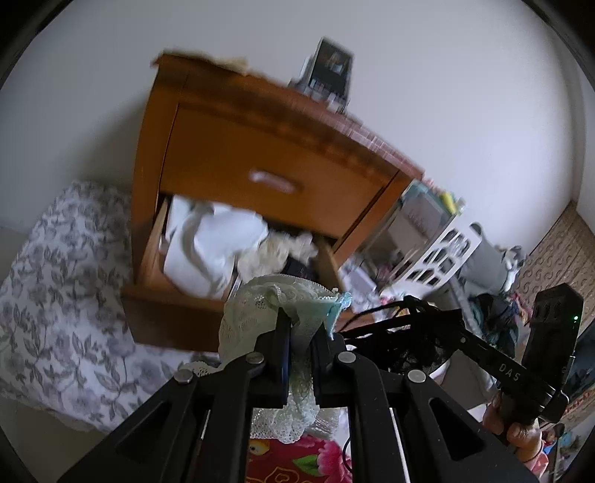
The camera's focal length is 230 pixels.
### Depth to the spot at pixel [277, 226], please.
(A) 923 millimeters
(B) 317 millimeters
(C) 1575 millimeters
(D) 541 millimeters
(D)

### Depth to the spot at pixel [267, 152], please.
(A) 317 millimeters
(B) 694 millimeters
(A)

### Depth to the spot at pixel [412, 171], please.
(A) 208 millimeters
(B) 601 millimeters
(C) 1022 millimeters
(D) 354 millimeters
(D)

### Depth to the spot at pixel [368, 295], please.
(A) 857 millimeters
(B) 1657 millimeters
(A)

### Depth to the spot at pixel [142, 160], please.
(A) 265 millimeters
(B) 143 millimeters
(A)

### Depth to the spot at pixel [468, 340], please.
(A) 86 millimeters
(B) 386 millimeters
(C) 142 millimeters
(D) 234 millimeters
(C)

